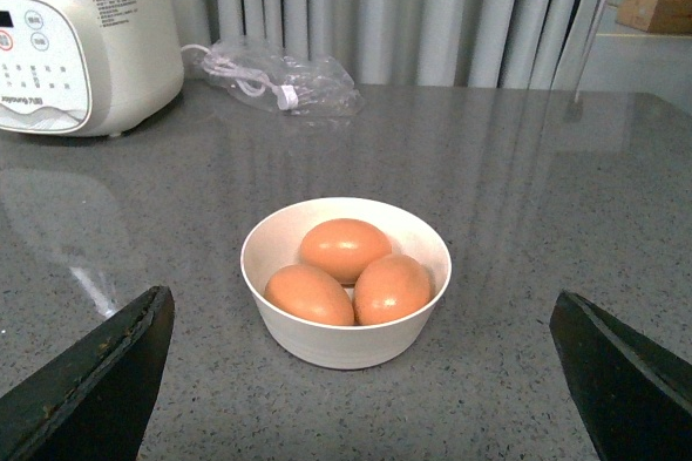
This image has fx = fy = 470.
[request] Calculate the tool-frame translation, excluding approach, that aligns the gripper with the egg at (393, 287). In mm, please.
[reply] It's 32 millimetres right and 94 millimetres down in the gripper's frame.
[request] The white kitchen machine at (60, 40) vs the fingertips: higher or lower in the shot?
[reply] In the shot, the white kitchen machine at (60, 40) appears higher than the fingertips.
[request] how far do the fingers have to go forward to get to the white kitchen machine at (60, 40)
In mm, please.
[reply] I'd say 366 millimetres.
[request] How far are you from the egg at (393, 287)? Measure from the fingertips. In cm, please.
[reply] roughly 15 centimetres
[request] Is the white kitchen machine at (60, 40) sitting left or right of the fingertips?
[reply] I'd say left.
